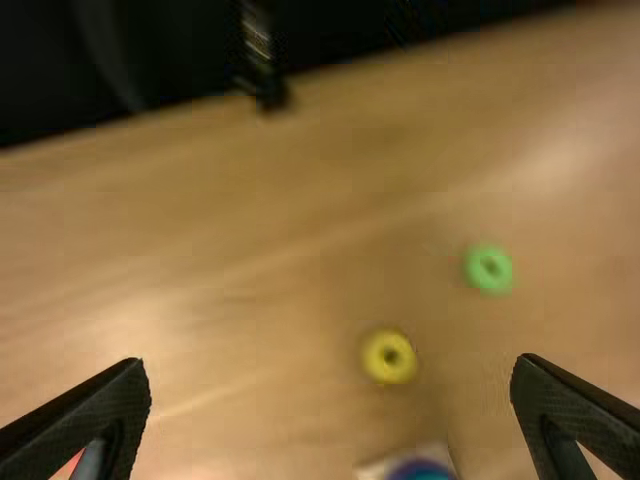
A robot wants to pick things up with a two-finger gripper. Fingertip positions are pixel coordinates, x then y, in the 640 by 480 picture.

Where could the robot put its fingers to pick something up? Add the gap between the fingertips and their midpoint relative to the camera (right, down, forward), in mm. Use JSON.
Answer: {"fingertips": [[457, 275], [514, 270]], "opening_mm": 66, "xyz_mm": [178, 38, 425]}

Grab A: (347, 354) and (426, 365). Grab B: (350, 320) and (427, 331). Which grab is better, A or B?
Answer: A

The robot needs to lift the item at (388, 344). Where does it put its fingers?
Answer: [[372, 326], [402, 392]]

